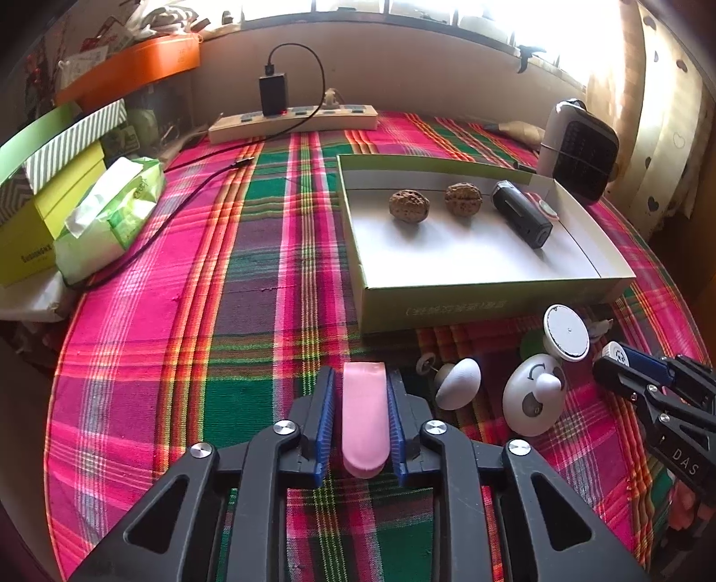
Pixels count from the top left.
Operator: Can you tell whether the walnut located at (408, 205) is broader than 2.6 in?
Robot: No
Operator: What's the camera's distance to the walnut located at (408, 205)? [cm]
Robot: 18.3 cm
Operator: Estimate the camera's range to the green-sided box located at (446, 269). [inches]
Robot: 6.9 in
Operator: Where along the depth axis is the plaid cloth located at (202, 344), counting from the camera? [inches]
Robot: 5.4 in
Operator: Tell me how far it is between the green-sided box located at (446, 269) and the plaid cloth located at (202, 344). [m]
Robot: 0.158 m
